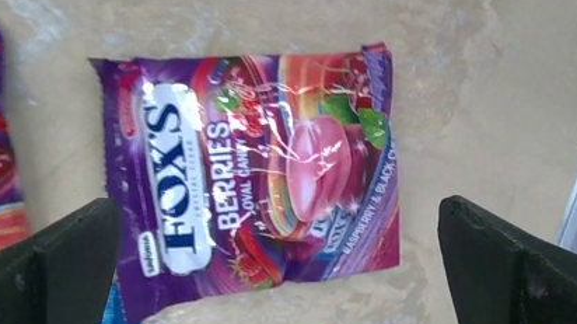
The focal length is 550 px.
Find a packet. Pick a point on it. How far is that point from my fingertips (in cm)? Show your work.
Where the fingertips would meet: at (278, 207), depth ~ 15.0 cm
Packet: at (252, 163), depth ~ 26.9 cm
Ahead = object depth - fingertip depth = 26.9 - 15.0 = 11.9 cm
Right of the fingertips ~ -1.3 cm
Down from the fingertips ~ -0.9 cm
Distance = sqrt(ahead**2 + right**2 + down**2) = sqrt(11.9**2 + (-1.3)**2 + (-0.9)**2) = 12.0 cm
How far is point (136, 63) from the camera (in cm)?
27.5
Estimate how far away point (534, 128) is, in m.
0.359
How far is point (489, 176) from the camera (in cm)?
35.3
